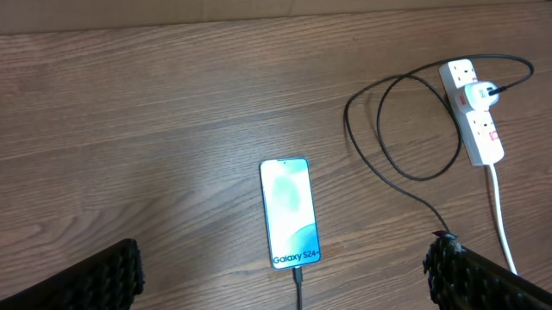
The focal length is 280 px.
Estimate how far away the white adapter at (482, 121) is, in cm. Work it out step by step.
Physical span: about 20.1 cm
Edge pixels: (461, 60), (496, 161)
Span in pixels = sqrt((496 - 461)^2 + (161 - 60)^2) = 107 px
Depth = focal length * physical span / span in pixels = 280 * 20.1 / 107 = 52.6 cm
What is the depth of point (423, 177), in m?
0.498
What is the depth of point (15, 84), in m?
0.362
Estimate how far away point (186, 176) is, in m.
0.397
